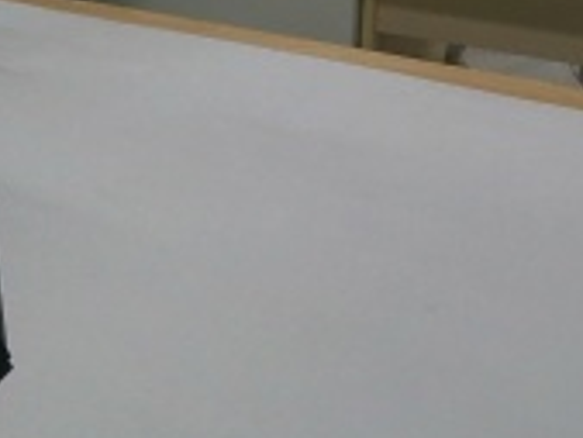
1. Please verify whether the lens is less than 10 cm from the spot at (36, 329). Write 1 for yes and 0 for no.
0
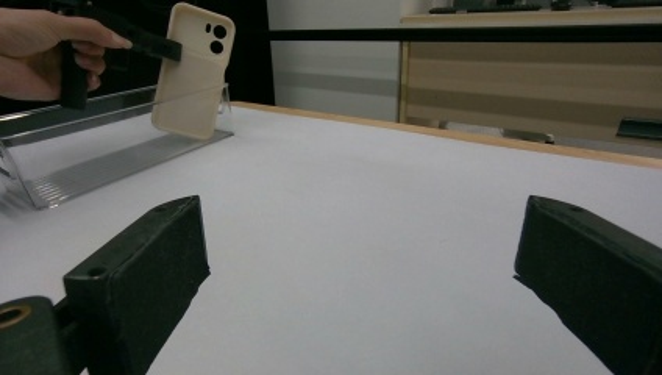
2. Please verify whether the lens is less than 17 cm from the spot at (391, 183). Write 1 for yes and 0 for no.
0
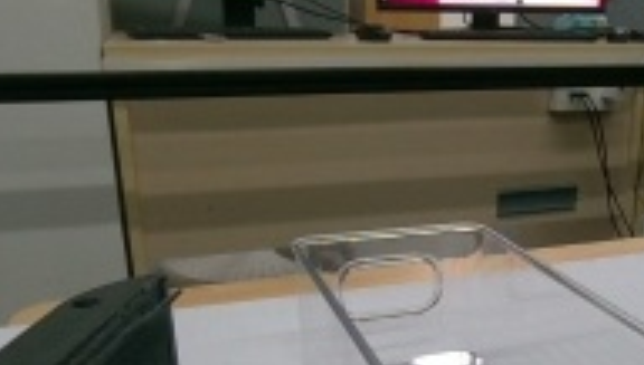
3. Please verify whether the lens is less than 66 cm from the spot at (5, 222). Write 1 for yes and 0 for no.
0
